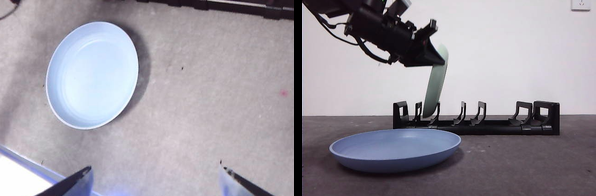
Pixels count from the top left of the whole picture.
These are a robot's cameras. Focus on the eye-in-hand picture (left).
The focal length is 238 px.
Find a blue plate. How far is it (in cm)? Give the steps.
Pixel: (92, 74)
Edge pixels: (74, 127), (109, 23)
Size in pixels = sqrt((109 - 74)**2 + (127 - 23)**2) = 110 px
Physical size ~ 20.0 cm
Distance from the camera = focal length * physical size / size in pixels = 238 * 20.0 / 110 = 43.3 cm
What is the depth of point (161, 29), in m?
0.42
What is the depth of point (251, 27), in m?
0.37
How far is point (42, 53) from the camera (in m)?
0.52
